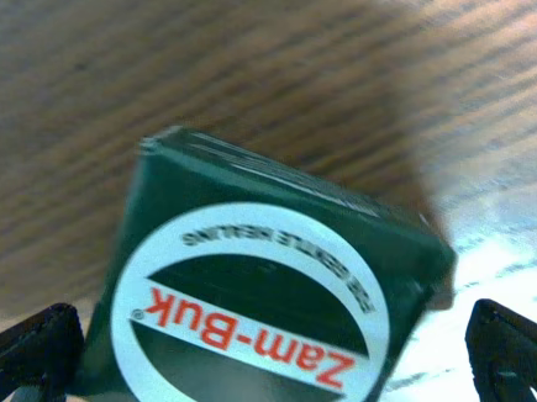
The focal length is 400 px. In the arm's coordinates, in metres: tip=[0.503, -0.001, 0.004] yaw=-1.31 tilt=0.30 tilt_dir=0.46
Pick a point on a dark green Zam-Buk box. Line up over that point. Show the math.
Dark green Zam-Buk box: at (274, 278)
Going straight down, the gripper lands at: (262, 322)
Error right in the picture ≈ 0.004 m
Error up in the picture ≈ 0.018 m
Picture right, in the arm's axes = (cos(yaw), sin(yaw)) = (cos(-1.31), sin(-1.31)) = (0.258, -0.966)
Picture up, in the arm's axes = (-sin(yaw), cos(yaw)) = (0.966, 0.258)
Move = error right × picture right + error up × picture up = 0.004 × (0.258, -0.966) + 0.018 × (0.966, 0.258) = (0.018, 0.001) m
Target = tip + move = (0.503, -0.001) + (0.018, 0.001) = (0.521, 0.000) m
Length of the move = √(0.018² + 0.001²) = 0.018 m
Lined up before the move (within 0.02 m)? 0.018 < 0.02, so yes
